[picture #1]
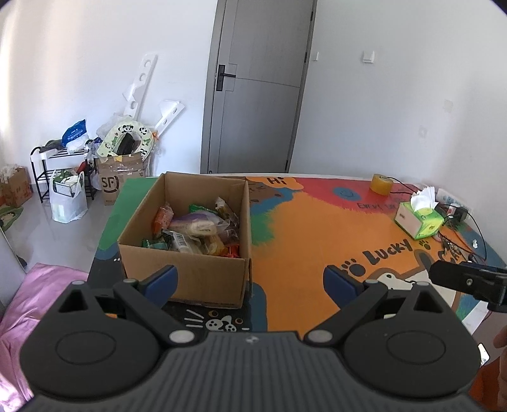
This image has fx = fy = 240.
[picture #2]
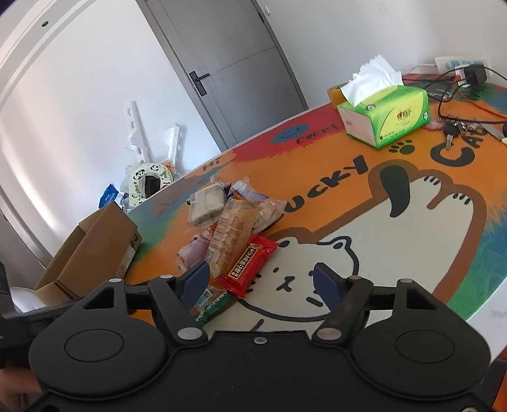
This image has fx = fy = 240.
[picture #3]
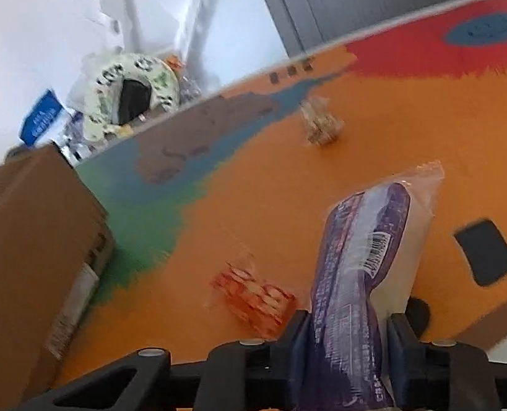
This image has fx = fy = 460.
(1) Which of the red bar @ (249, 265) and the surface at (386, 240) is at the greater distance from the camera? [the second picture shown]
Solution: the red bar @ (249, 265)
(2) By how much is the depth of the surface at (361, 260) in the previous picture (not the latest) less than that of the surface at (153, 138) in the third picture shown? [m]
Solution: 0.336 m
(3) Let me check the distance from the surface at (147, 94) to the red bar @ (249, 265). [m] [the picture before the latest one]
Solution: 1.952 m
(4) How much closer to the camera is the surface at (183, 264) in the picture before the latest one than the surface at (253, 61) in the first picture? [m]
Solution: 1.410 m
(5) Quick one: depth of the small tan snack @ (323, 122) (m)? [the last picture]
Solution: 0.328 m
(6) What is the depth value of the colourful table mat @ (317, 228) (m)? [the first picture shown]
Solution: 0.493 m
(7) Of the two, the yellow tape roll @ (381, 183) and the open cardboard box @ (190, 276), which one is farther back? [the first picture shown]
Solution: the yellow tape roll
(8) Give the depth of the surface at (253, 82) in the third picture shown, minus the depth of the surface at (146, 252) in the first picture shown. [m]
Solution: 0.291 m
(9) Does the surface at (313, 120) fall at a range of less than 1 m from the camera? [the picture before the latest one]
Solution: yes
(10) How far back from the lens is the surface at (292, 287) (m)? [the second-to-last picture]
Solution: 0.201 m
